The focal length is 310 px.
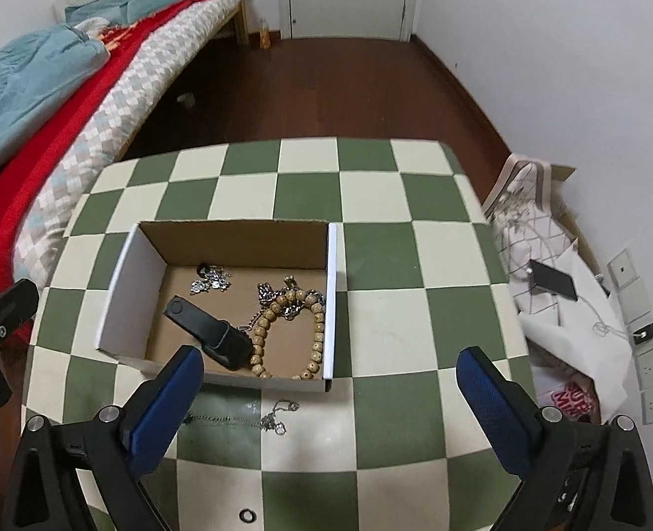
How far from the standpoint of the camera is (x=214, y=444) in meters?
0.211

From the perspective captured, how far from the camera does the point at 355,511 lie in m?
0.185

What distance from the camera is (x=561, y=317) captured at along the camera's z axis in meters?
0.507

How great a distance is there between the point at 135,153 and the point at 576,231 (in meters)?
1.646

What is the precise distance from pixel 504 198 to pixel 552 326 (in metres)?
0.317

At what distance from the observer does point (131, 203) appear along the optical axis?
1.128ft

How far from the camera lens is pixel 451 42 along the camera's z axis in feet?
4.096

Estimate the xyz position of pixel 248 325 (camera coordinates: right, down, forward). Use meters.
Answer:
(-0.070, 0.054, 0.265)

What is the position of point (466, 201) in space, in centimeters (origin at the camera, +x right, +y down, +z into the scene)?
(17.4, -7.9, 34.5)

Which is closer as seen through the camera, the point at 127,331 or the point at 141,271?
the point at 127,331

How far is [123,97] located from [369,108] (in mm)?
1019

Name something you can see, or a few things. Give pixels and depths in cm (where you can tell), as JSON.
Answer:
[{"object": "silver chain", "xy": [269, 422]}, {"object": "wooden bead bracelet", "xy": [314, 335]}, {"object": "checkered table", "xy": [380, 260], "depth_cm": 30.2}, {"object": "cardboard box", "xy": [125, 300], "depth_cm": 22.0}]

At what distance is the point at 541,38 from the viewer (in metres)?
0.614

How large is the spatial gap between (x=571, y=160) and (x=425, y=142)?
0.660 metres

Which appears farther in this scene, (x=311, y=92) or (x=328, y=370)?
(x=311, y=92)

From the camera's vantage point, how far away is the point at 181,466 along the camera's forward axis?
0.650 feet

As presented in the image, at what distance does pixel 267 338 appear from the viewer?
0.260 m

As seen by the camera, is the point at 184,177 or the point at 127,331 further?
the point at 184,177
